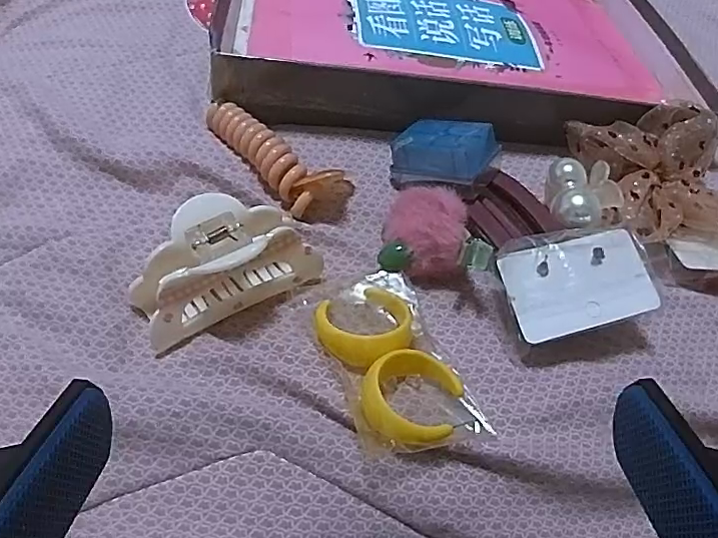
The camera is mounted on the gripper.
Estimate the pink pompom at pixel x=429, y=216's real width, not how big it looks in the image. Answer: Looks like 1.3 inches.
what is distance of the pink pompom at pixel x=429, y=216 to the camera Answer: Roughly 9.9 inches from the viewpoint.
